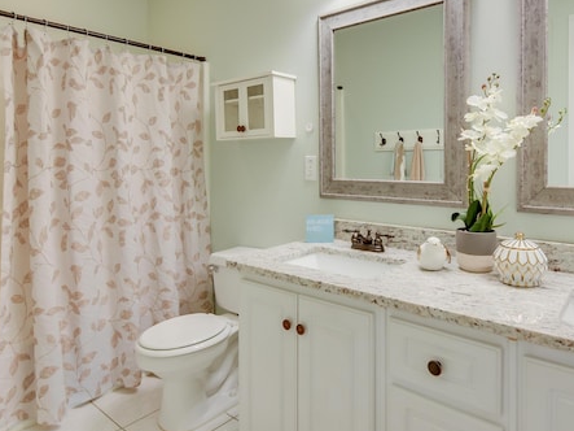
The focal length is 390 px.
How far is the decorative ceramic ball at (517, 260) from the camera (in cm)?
115.7
